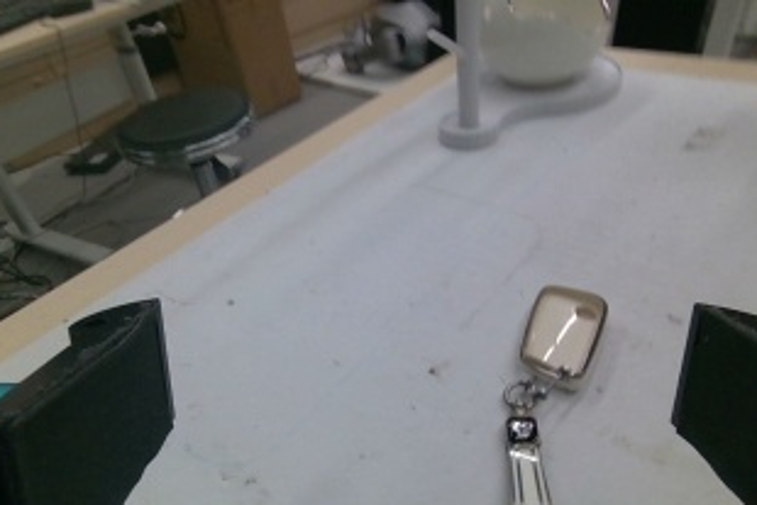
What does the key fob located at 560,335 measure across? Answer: 4.0 cm.
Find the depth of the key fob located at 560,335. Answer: 30.4 cm.
